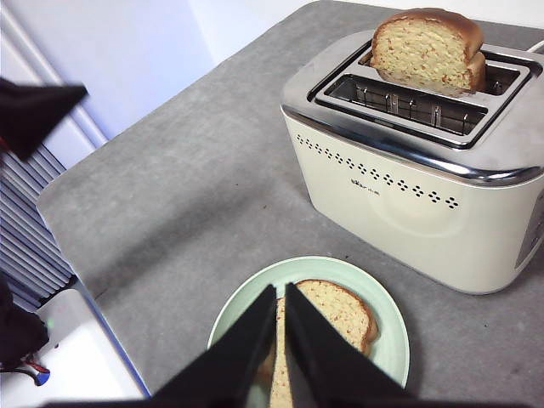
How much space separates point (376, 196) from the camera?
13.88 inches

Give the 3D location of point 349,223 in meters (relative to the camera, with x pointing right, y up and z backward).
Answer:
(0.082, -0.024, -0.441)

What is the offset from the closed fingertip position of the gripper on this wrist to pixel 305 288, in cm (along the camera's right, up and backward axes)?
(2.8, -6.4, -29.6)

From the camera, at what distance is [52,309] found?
0.537 m

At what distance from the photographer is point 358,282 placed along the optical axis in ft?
1.333

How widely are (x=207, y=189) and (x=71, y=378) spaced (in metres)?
0.304

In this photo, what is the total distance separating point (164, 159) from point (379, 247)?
429 mm

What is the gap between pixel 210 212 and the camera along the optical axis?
566 millimetres

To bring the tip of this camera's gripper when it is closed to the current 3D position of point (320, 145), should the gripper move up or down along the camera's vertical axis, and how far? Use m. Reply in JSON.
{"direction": "up", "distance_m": 0.084}

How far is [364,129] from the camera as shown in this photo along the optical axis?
1.029ft

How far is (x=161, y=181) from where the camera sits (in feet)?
2.124

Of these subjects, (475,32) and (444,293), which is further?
(444,293)

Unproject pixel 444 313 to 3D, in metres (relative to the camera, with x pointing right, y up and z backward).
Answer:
(0.164, -0.109, -0.381)

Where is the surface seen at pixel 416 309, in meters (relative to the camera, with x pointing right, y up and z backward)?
(0.139, -0.109, -0.391)

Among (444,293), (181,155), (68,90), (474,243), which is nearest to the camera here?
(474,243)

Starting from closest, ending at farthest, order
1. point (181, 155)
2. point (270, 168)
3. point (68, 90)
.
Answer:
point (68, 90) < point (270, 168) < point (181, 155)

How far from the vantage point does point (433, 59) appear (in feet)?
1.015

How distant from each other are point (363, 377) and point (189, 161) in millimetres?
622

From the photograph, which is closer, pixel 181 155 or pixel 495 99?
pixel 495 99

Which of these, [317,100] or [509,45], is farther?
[509,45]

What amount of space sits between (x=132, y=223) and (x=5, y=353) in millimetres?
226

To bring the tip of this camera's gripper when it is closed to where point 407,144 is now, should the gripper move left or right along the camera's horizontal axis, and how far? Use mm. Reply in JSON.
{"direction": "right", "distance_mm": 95}

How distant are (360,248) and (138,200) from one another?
14.86 inches

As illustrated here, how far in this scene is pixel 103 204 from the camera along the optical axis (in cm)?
65.1

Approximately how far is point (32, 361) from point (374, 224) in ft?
1.496

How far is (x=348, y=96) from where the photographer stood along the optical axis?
369 millimetres

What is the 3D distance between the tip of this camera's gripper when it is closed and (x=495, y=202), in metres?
0.210
